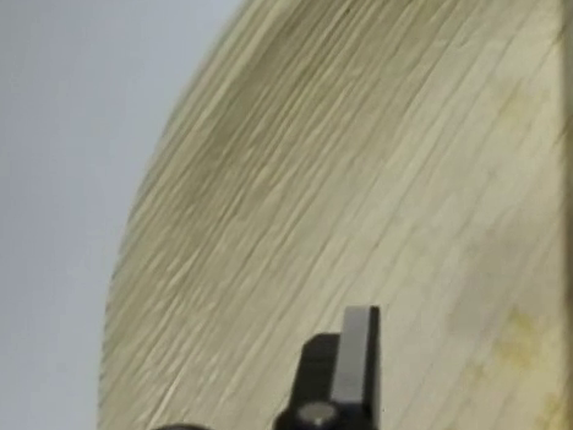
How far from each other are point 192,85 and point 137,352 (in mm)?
54

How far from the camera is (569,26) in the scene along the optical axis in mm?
169

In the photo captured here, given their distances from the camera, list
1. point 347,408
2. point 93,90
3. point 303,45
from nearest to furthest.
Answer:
point 347,408 < point 303,45 < point 93,90

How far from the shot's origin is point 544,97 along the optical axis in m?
0.170

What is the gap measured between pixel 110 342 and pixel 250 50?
0.064m

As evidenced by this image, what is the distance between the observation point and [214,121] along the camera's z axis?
0.551 feet

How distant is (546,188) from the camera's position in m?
0.170

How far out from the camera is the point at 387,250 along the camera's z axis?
0.575ft

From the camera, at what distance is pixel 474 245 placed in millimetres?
173

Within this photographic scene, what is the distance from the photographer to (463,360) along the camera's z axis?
17.3cm

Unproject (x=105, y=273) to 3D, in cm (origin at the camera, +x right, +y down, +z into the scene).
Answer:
(-3.8, 1.3, 18.8)

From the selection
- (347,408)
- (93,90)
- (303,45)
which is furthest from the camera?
(93,90)

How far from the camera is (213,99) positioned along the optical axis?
0.167 meters

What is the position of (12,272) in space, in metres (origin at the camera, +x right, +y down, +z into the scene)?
(-0.058, 0.013, 0.192)

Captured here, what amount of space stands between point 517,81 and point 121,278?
0.294 ft

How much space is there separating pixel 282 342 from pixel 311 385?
0.161 ft

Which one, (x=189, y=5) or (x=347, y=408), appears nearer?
(x=347, y=408)

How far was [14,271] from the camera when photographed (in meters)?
0.192

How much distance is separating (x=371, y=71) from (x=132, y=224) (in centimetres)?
5.7

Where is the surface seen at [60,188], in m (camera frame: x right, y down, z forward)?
(-0.048, -0.006, 0.190)

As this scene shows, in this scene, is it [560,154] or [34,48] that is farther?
[34,48]
